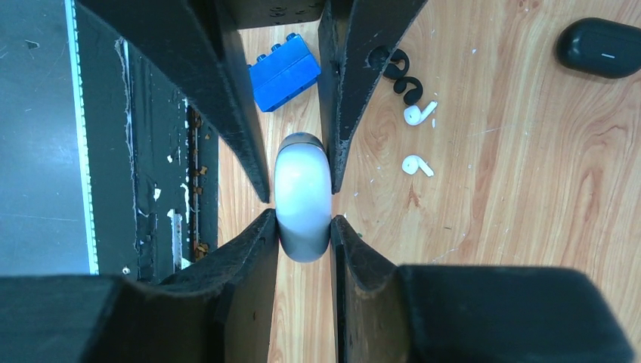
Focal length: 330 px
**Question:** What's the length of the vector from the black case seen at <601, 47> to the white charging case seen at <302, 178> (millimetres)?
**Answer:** roughly 283 mm

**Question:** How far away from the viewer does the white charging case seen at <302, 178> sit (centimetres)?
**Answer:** roughly 12.1 cm

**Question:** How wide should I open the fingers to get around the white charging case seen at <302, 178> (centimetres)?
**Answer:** roughly 2.2 cm

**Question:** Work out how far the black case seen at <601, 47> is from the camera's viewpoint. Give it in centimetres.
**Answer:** roughly 25.2 cm

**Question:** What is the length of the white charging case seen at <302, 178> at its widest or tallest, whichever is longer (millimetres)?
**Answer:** roughly 54 mm

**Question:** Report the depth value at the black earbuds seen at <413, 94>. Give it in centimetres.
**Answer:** roughly 28.9 cm

